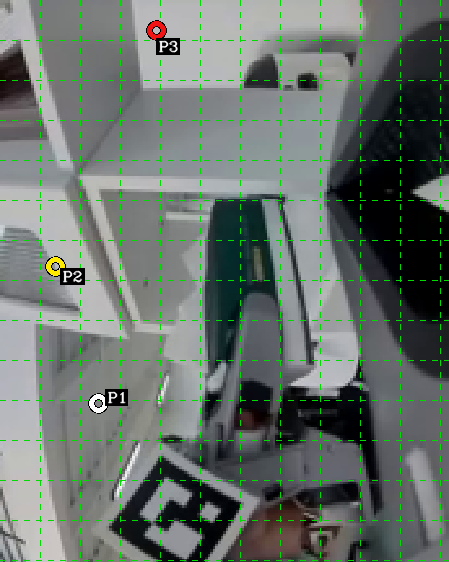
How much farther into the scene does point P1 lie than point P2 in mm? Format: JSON {"value_mm": 3265}
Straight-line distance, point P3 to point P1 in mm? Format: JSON {"value_mm": 3972}
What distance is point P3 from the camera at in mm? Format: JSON {"value_mm": 816}
